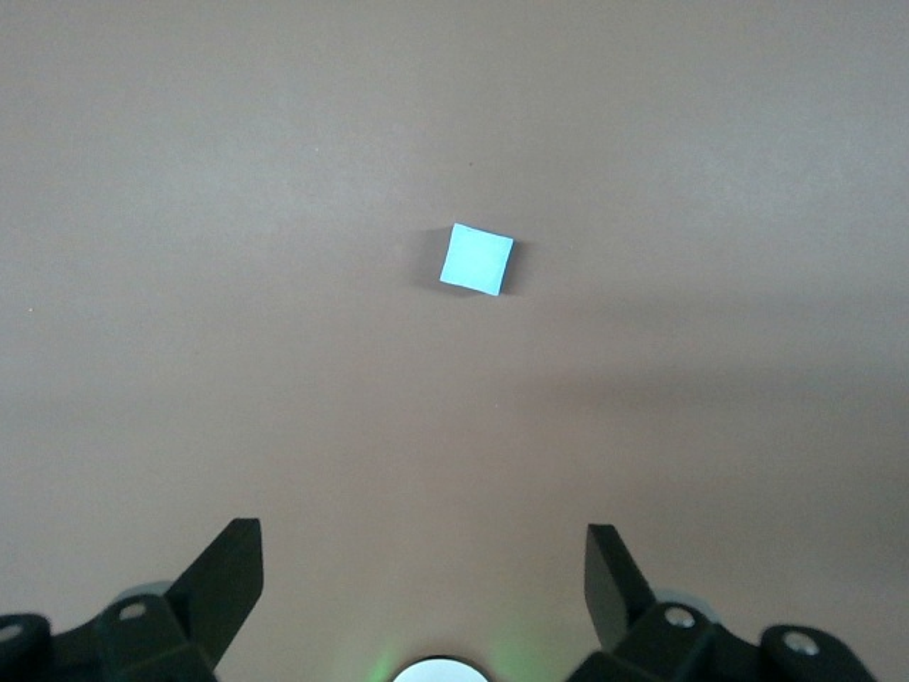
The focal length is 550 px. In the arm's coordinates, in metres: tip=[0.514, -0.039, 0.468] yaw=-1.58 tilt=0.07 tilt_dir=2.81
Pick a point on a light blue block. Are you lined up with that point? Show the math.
Light blue block: at (477, 255)
Where the gripper would land: (459, 338)
Error right in the image ≈ 0.021 m
Error up in the image ≈ 0.091 m
Image right, in the arm's axes = (cos(yaw), sin(yaw)) = (cos(-1.58), sin(-1.58)) = (-0.009, -1.000)
Image up, in the arm's axes = (-sin(yaw), cos(yaw)) = (1.000, -0.009)
Move = error right × image right + error up × image up = 0.021 × (-0.009, -1.000) + 0.091 × (1.000, -0.009) = (0.091, -0.022) m
Target = tip + move = (0.514, -0.039) + (0.091, -0.022) = (0.605, -0.061) m
Distance to move = √(0.091² + (-0.022)²) = 0.094 m
Lined up (within 0.02 m)? 0.094 ≥ 0.02, so no
